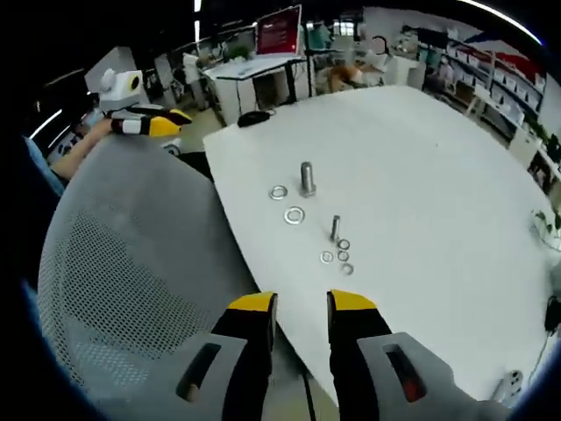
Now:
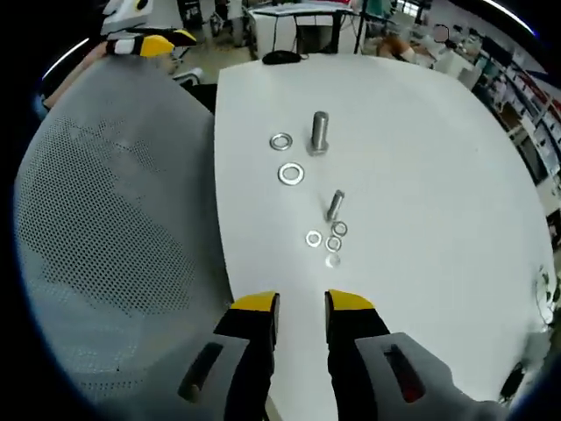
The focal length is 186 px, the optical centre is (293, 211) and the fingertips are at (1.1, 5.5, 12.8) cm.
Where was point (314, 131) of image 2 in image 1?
[303, 178]
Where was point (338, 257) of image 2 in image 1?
[349, 266]
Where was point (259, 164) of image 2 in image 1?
[266, 213]
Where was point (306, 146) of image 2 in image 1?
[299, 191]
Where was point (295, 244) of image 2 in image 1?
[313, 265]
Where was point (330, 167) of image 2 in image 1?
[322, 202]
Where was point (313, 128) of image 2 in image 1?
[302, 176]
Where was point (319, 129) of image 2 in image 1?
[307, 176]
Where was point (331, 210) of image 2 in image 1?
[333, 232]
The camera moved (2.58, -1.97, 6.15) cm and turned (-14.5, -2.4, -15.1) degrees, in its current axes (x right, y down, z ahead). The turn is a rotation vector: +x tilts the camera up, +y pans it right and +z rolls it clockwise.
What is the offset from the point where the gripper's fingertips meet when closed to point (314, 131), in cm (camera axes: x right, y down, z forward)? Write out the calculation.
In image 1: (303, 178)
Lens distortion: too large to triangulate
Depth ≈ 22.8 cm
Right of the camera ≈ 2.7 cm
Down from the camera ≈ -10.5 cm
Offset = (right, down, depth) - fingertips = (2.7, -10.5, 22.8) - (1.1, 5.5, 12.8) = (1.6, -16.0, 10.0) cm
If I closed now, would that point be between the fingertips? no
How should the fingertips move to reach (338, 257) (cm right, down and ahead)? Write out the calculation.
In image 1: (349, 266)
Lens distortion: too large to triangulate
Depth ≈ 20.8 cm
Right of the camera ≈ 5.2 cm
Down from the camera ≈ 5.5 cm
Offset = (right, down, depth) - fingertips = (5.2, 5.5, 20.8) - (1.1, 5.5, 12.8) = (4.1, 0.0, 8.0) cm
If I closed now, would that point be between the fingertips? no
